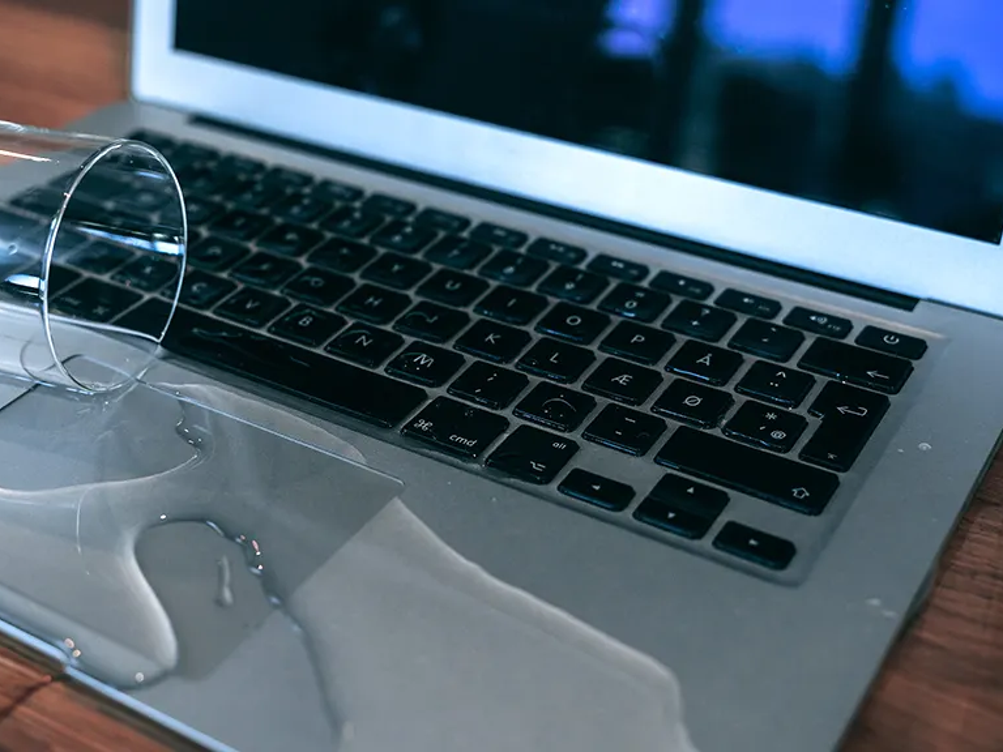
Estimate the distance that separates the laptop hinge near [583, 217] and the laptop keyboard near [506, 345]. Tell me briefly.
Roughly 80 mm.
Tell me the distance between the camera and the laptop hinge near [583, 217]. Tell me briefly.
Depth: 566 mm.
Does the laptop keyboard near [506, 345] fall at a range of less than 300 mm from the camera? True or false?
false
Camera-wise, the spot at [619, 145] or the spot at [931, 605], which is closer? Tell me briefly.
The spot at [931, 605] is in front.
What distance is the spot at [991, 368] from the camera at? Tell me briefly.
It's 492 mm away.
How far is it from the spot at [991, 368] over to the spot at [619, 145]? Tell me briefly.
Looks like 128 mm.
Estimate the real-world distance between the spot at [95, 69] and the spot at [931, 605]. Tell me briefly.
Roughly 392 mm.
